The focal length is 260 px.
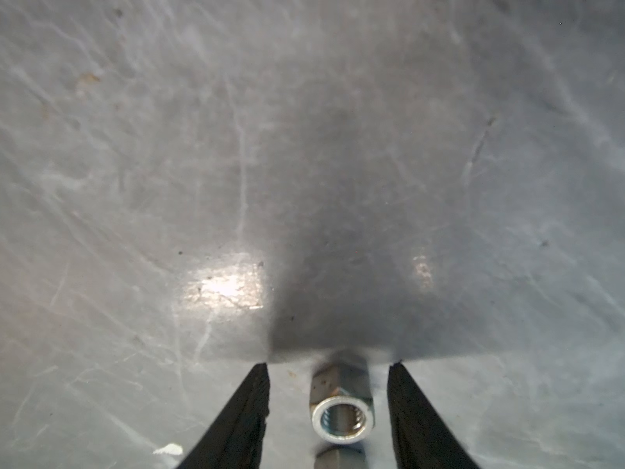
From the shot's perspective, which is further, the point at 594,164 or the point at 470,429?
the point at 470,429

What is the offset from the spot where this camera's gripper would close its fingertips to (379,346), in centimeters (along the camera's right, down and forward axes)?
(1.9, -0.8, 0.5)

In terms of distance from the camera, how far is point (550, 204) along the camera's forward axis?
0.262 feet

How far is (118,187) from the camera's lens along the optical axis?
0.285 feet

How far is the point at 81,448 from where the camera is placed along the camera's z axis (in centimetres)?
12.8

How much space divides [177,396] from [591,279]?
165mm

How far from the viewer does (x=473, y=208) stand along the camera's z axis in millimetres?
82

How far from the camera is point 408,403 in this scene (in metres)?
0.07

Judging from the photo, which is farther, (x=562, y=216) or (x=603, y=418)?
(x=603, y=418)

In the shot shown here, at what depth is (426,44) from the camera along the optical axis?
0.07m

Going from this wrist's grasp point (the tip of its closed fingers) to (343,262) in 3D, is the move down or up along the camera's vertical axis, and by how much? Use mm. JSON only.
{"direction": "up", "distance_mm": 40}

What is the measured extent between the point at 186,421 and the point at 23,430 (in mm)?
73

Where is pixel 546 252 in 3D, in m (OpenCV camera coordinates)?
(0.081, 0.006, 0.085)

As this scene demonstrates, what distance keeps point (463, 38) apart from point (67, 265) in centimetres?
14.2

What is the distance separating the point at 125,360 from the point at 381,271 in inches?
4.15

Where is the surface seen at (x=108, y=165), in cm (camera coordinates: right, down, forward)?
(-6.3, -2.0, 8.5)

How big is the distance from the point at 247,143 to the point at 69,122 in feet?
0.17

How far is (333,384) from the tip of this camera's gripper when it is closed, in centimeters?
0.4

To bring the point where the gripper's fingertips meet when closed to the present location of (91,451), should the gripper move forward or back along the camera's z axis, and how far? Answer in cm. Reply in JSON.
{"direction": "forward", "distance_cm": 3.3}

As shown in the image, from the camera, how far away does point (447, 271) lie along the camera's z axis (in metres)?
0.09

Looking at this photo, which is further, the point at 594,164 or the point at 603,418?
the point at 603,418

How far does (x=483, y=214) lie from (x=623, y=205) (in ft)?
0.15

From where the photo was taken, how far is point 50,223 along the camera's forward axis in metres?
0.09

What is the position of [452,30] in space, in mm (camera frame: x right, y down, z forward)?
(38, -51, 67)

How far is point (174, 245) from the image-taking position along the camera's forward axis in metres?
0.09
